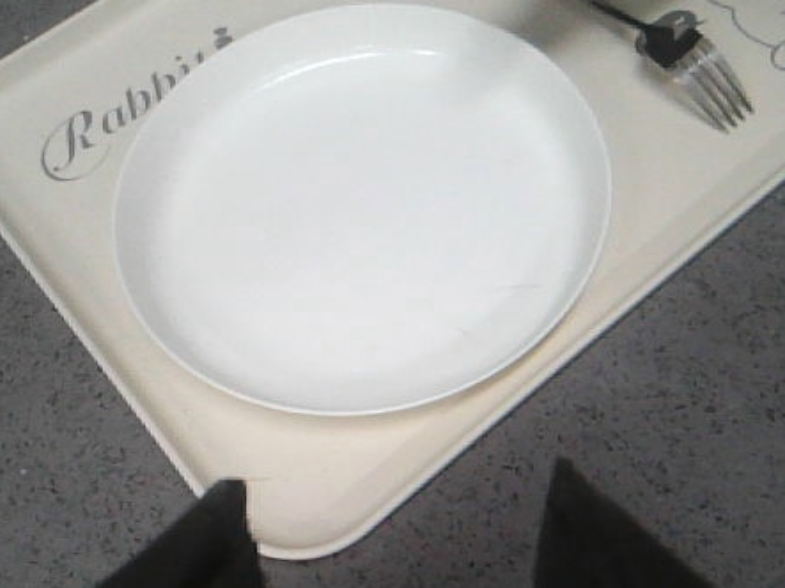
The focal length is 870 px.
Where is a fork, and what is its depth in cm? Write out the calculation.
Pixel: (672, 41)
Edges: (660, 66), (695, 31)
Size in the image = sqrt((695 - 660)^2 + (66 - 31)^2) = 49 px
Actual size: about 1.9 cm
Distance = focal length * actual size / size in the image = 870 * 1.9 / 49 = 33.7 cm
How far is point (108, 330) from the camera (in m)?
0.326
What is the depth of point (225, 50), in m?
0.361
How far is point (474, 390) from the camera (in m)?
0.301
